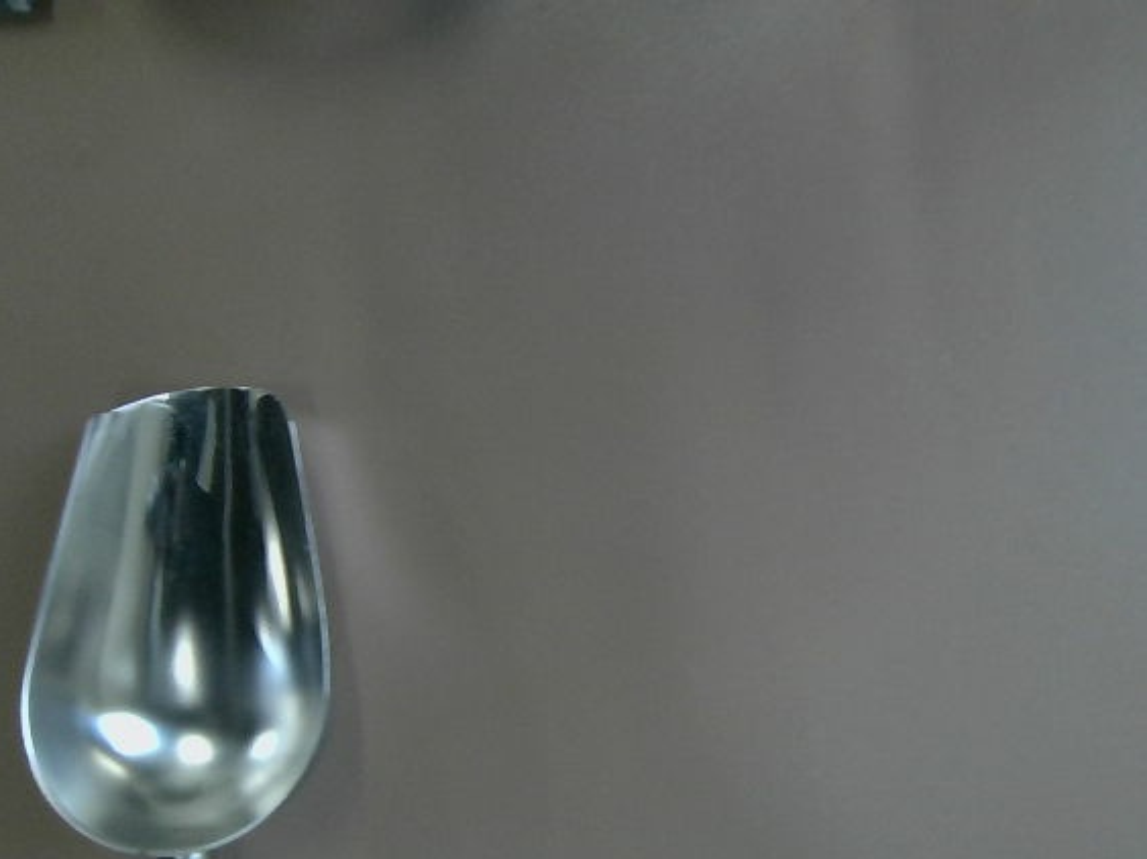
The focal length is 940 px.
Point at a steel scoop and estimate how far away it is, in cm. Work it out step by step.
Position in the image: (178, 670)
Edge pixels: (140, 852), (243, 389)
Apparent size = sqrt((243 - 140)^2 + (852 - 389)^2) = 474 px
Actual size: about 16.0 cm
Distance = focal length * actual size / apparent size = 940 * 16.0 / 474 = 31.7 cm
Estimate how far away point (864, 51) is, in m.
0.31
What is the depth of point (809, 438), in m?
0.32
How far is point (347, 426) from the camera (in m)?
0.33
